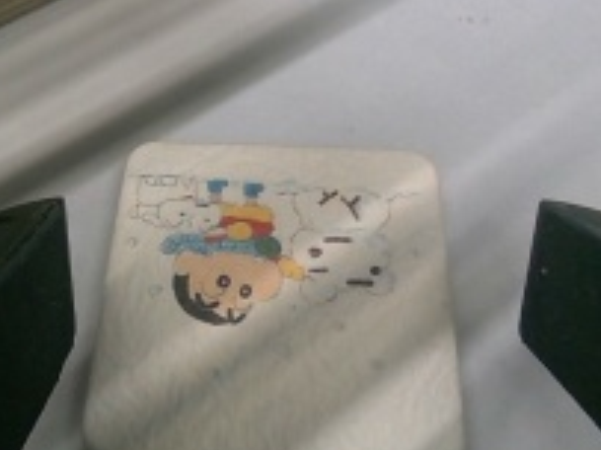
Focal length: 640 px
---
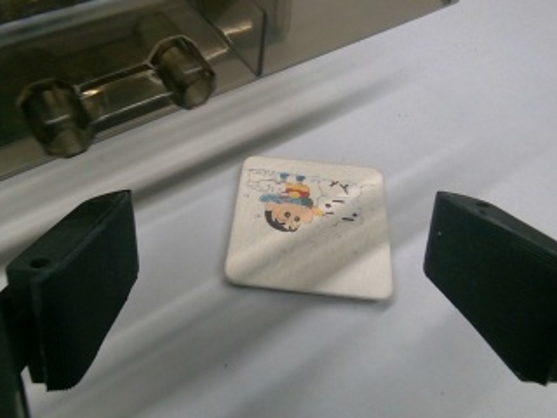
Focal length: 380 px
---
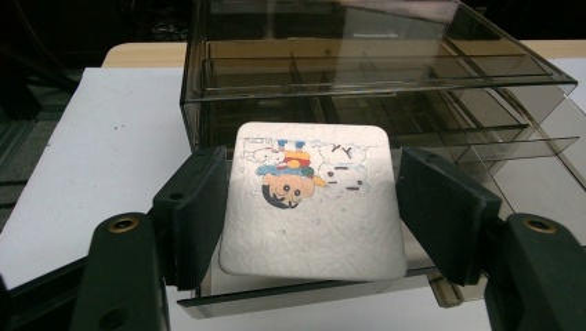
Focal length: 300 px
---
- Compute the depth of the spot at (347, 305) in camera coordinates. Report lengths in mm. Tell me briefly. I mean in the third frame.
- I'd say 186 millimeters.
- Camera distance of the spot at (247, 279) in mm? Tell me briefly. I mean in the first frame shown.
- Around 108 millimeters.
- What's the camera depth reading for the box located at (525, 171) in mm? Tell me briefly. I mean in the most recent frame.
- The depth is 183 millimeters.
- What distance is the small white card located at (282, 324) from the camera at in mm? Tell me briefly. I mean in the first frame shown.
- It's about 105 millimeters away.
